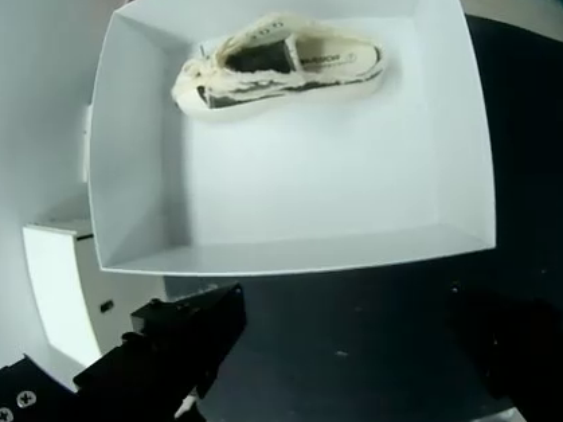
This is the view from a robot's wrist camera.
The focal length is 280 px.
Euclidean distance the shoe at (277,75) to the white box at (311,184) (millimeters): 141
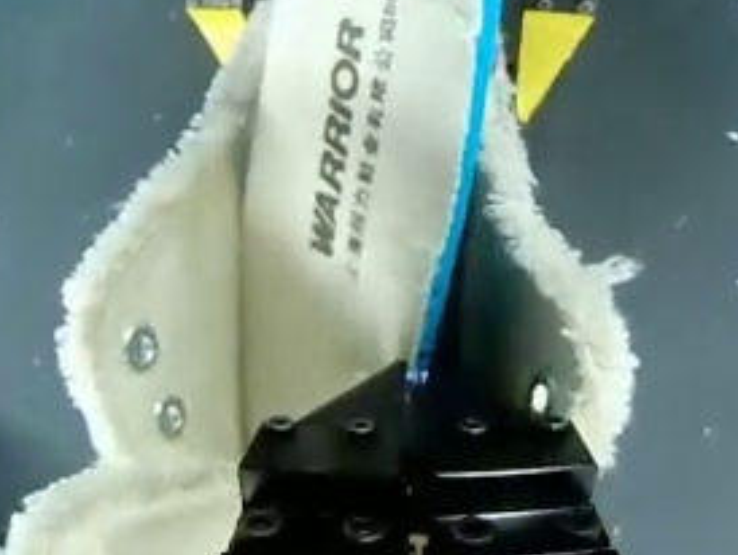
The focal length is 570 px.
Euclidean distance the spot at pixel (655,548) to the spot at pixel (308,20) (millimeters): 203
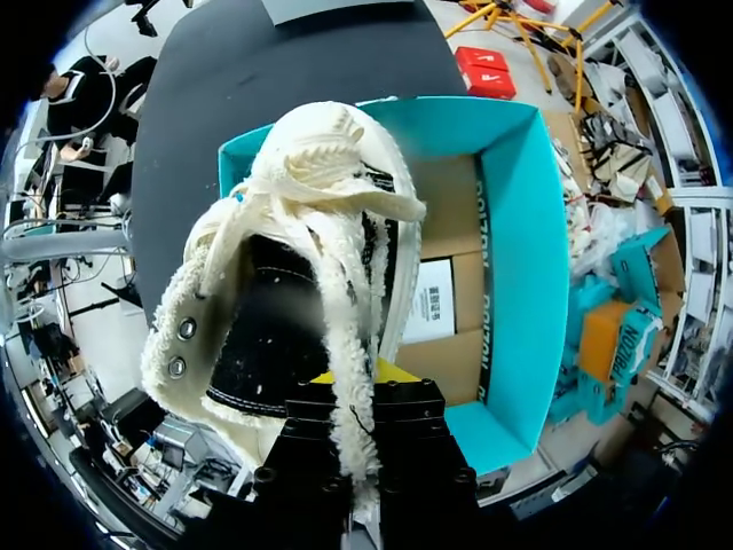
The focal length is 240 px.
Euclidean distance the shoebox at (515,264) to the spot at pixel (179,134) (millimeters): 584
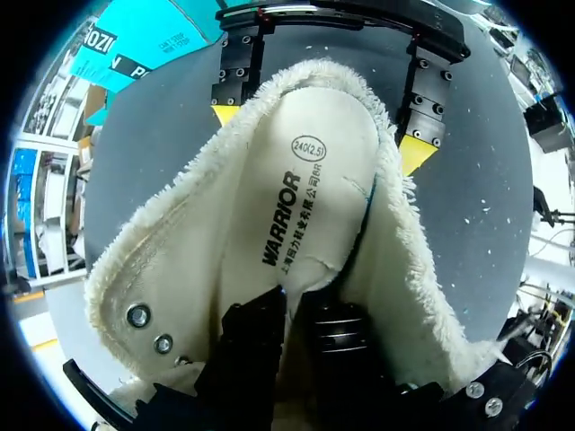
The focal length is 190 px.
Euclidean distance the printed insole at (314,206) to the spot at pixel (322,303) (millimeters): 46
